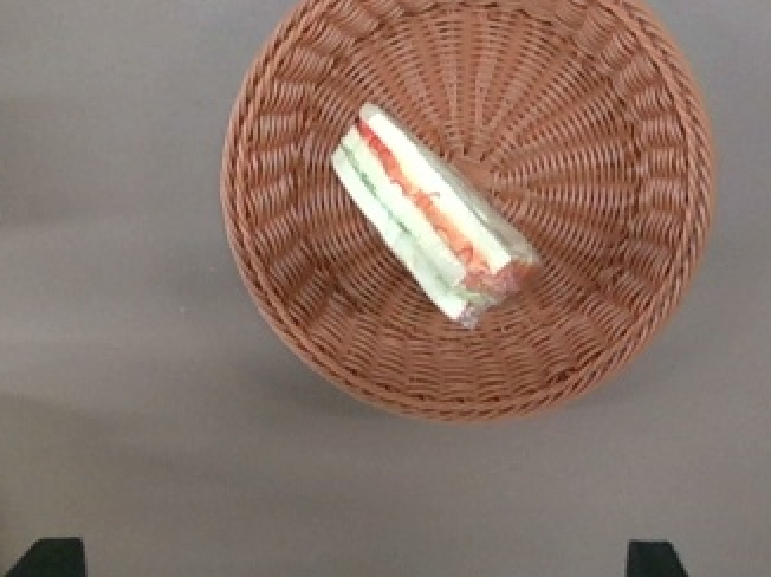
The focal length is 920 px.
Q1. Would it be wrong to call the sandwich the larger one compared with the basket at (618,62)? Format: JSON
A1. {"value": "yes"}

Q2. If this photo were printed as a transparency, would the basket at (618,62) appear on the right or left when viewed face-down? Format: JSON
A2. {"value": "left"}

Q3. Would recording the width of the sandwich in place of the width of the basket at (618,62) underestimate or overestimate the true width of the basket at (618,62)? Format: JSON
A3. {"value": "underestimate"}

Q4. Does a rightward nudge carry the basket at (618,62) away from the centre or toward the centre of the image? Format: JSON
A4. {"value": "away from the centre"}

